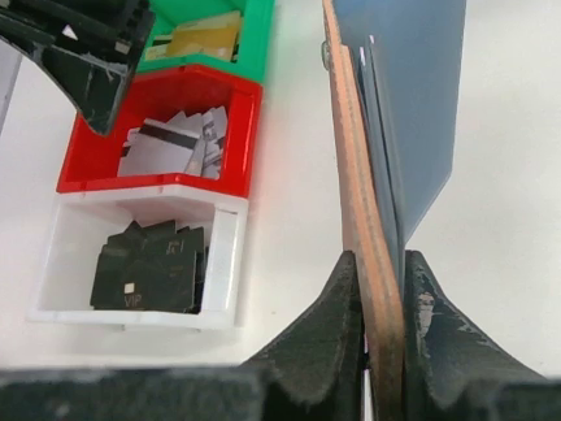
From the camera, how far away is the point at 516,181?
1.461ft

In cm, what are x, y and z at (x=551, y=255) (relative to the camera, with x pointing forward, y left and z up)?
(41.4, -21.3, -3.6)

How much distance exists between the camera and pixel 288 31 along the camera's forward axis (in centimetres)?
61.2

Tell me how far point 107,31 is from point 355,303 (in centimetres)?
39.9

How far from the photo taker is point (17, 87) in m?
0.808

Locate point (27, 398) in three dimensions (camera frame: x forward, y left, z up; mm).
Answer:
(38, 15, -11)

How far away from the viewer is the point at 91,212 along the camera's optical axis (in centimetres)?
59.5

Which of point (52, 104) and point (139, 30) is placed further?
point (52, 104)

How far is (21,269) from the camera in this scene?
0.694 meters

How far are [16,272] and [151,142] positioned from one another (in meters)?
0.220

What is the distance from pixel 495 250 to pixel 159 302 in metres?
0.311

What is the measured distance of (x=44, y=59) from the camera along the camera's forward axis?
45.6 cm

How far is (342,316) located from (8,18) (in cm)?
41.4

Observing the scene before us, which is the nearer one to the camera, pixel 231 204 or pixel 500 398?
pixel 500 398

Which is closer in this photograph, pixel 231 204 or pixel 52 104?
pixel 231 204

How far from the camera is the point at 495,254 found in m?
0.437

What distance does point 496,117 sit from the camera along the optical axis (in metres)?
0.469

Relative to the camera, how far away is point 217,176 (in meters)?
0.583

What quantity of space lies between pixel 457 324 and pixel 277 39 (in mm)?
563

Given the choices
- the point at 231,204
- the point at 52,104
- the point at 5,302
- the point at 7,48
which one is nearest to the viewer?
the point at 231,204

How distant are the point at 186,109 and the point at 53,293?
21.8cm

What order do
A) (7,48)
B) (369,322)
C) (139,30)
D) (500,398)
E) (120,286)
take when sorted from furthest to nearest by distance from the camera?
(7,48), (120,286), (139,30), (369,322), (500,398)

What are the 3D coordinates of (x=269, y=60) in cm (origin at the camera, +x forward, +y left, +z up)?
(61.3, 1.0, 16.1)
